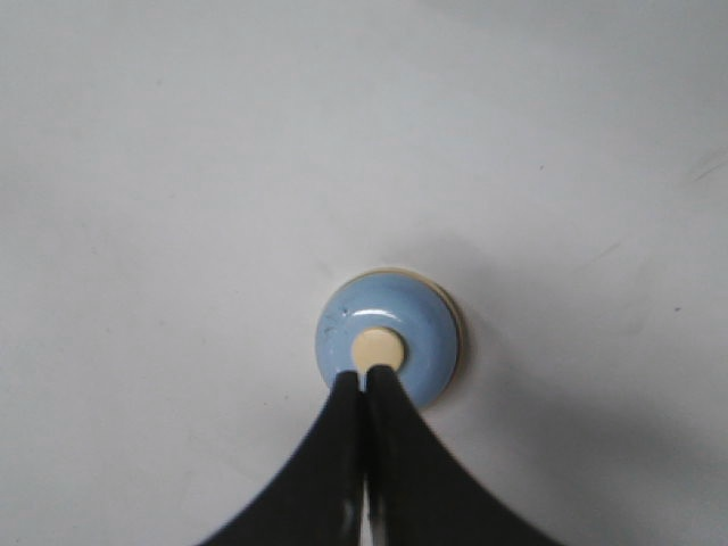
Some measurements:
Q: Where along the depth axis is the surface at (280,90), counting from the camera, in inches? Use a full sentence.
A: Measured from the camera, the surface at (280,90) is 10.1 in away.
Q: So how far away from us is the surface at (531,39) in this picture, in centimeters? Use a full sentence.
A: From where the picture was taken, the surface at (531,39) is about 24.2 cm away.
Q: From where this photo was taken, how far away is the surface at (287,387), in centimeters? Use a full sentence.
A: Looking through the camera, the surface at (287,387) is about 25.5 cm away.
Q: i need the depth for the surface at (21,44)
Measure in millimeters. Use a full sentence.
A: In this image, the depth of the surface at (21,44) is roughly 273 mm.
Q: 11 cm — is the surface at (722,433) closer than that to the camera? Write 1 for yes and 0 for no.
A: 0
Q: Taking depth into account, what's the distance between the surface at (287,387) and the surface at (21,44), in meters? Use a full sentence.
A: The Euclidean distance from the surface at (287,387) to the surface at (21,44) measures 0.209 m.
